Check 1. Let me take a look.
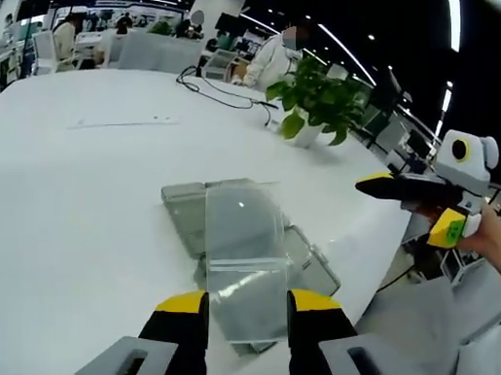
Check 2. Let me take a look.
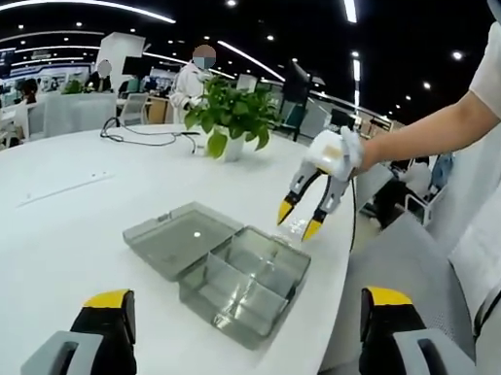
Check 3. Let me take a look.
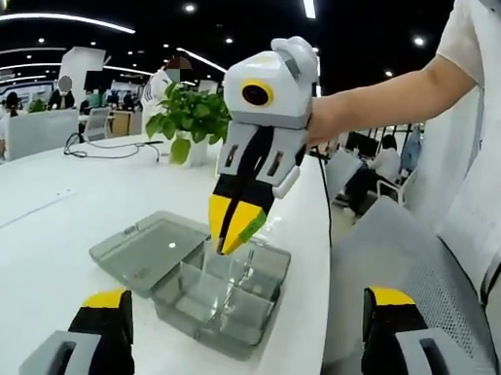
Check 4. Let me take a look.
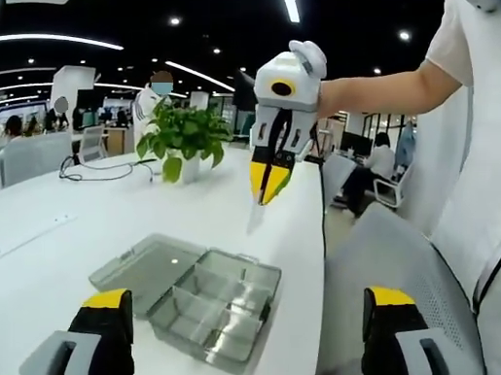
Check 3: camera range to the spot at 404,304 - 6.6 cm
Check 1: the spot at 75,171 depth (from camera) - 23.8 cm
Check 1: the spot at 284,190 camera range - 44.2 cm
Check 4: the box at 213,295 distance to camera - 25.8 cm
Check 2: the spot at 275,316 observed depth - 20.4 cm
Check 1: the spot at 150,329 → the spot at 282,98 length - 67.9 cm
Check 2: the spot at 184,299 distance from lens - 20.5 cm
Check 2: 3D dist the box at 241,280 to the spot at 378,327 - 23.1 cm
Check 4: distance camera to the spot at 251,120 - 204.2 cm
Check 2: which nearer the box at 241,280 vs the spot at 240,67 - the box at 241,280
